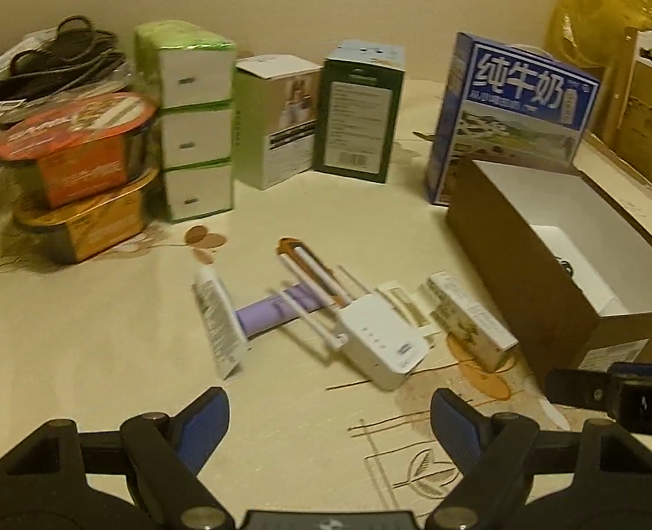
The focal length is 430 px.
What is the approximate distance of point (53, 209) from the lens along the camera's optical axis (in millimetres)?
447

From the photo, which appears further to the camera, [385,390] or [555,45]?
[555,45]

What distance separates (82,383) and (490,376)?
1.365 ft

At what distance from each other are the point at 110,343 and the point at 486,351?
393 millimetres

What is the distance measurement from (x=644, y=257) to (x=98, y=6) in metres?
1.421

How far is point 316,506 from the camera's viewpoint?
0.975 feet

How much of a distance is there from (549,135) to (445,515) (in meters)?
0.683

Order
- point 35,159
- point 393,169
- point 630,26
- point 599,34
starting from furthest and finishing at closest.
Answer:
point 599,34 > point 630,26 > point 393,169 > point 35,159

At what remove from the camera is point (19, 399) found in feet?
1.079

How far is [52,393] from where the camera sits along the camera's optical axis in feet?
1.126

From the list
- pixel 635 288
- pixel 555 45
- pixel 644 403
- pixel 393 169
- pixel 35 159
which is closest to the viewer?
pixel 644 403

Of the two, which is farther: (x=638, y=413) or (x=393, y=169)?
(x=393, y=169)

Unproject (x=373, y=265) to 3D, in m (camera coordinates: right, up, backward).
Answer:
(0.061, 0.000, -0.549)

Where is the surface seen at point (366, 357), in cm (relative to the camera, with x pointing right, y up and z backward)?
(3.8, -8.6, -39.3)

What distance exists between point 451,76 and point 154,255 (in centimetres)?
51.7

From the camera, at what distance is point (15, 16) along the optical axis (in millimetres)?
883

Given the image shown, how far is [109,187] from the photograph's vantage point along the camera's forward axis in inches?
18.81

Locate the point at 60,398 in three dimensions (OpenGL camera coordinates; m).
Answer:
(-0.255, -0.124, -0.340)

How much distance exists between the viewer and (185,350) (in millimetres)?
408

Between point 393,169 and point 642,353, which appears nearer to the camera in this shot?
point 642,353

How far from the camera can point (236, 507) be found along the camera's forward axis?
0.947 feet

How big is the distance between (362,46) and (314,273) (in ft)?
1.646

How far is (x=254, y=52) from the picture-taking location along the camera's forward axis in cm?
118.9
